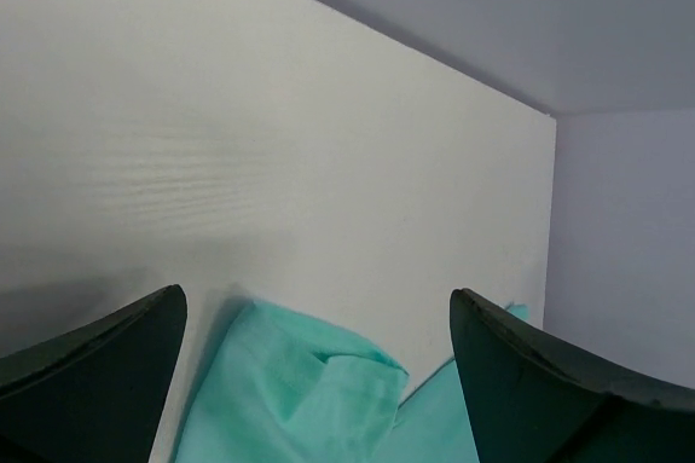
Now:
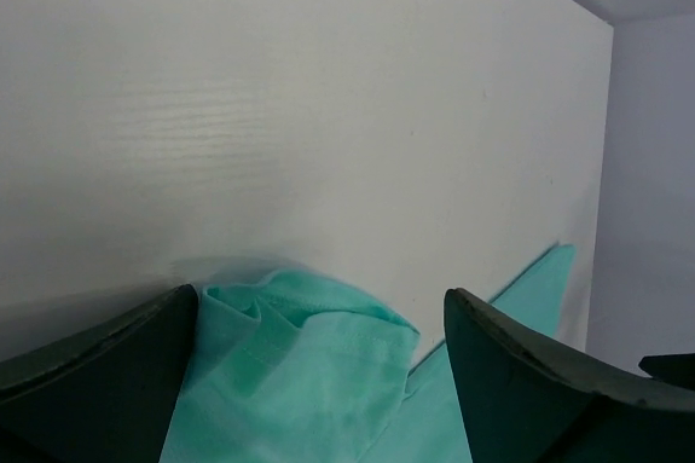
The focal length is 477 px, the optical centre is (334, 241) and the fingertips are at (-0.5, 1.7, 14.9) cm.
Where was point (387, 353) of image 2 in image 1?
[384, 390]
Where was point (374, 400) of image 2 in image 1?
[371, 428]
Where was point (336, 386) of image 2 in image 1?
[344, 415]
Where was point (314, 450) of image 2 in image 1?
out of view
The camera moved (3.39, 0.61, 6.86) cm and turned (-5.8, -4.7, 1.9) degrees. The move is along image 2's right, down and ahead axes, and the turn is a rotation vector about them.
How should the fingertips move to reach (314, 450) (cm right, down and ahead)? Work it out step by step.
Same point in image 1: out of view, so can't triangulate
Depth ~ 20.4 cm
Right of the camera = (x - centre x) * depth / focal length = (314 - 334) * 20.4 / 477 = -0.9 cm
Down from the camera = (y - centre y) * depth / focal length = (450 - 241) * 20.4 / 477 = 8.9 cm
From the fingertips = (right, down, depth) - fingertips = (-0.9, 8.9, 20.4) - (-0.5, 1.7, 14.9) = (-0.4, 7.2, 5.5) cm
Between the fingers? no
